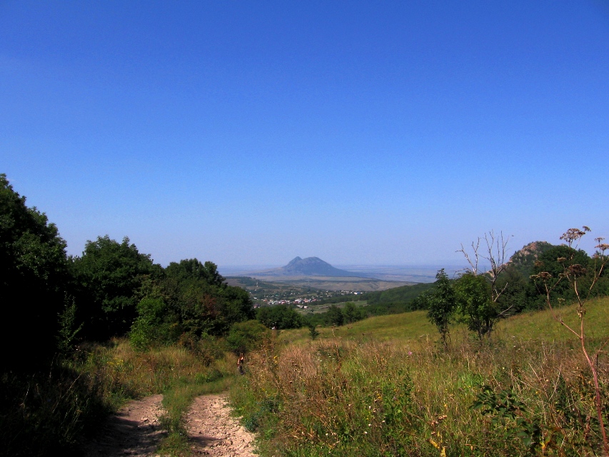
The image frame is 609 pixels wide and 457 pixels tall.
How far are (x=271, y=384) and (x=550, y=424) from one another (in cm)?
555

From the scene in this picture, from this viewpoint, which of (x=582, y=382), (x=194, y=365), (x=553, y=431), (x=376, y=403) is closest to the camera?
(x=553, y=431)

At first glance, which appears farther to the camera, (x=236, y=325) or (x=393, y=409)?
(x=236, y=325)

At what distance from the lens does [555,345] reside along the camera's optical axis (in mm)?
7254

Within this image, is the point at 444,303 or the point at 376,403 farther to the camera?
the point at 444,303

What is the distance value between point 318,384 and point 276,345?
778cm

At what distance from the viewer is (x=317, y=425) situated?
18.2ft

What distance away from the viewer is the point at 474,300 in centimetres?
1608

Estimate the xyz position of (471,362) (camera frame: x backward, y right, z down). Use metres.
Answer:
(-6.55, 2.65, 2.12)

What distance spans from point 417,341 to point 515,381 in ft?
16.1

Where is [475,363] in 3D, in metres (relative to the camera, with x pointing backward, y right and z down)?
(-6.42, 2.65, 2.10)

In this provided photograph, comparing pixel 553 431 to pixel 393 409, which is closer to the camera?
pixel 553 431

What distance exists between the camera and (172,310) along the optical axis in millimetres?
30047

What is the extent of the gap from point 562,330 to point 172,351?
17.8 meters

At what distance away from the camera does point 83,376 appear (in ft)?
27.0

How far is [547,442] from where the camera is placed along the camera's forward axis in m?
3.02

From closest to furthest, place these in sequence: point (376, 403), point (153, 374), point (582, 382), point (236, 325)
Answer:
point (582, 382), point (376, 403), point (153, 374), point (236, 325)

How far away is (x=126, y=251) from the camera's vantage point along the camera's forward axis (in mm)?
37656

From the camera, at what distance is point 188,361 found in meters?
16.5

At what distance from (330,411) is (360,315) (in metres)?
67.9

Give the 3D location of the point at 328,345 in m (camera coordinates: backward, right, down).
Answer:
(-9.34, 0.55, 2.66)

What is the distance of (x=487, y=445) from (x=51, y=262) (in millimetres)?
24082

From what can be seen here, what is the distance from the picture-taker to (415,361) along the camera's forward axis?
7.11 meters
